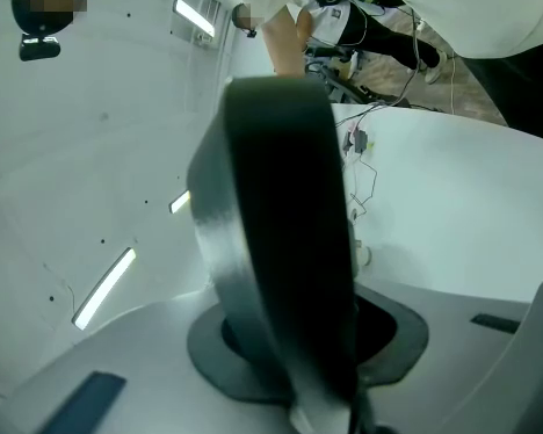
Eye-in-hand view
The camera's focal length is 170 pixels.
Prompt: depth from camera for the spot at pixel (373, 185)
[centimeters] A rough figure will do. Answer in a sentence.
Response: The spot at pixel (373, 185) is at a depth of 62 cm.

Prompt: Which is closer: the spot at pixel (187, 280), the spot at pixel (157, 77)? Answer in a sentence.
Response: Depth-wise, of the spot at pixel (187, 280) and the spot at pixel (157, 77), the nearer is the spot at pixel (157, 77).

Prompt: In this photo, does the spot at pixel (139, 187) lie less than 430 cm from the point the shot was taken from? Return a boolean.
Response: True

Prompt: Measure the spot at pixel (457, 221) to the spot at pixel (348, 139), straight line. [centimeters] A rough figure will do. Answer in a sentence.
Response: The actual distance between the spot at pixel (457, 221) and the spot at pixel (348, 139) is close to 75 cm.

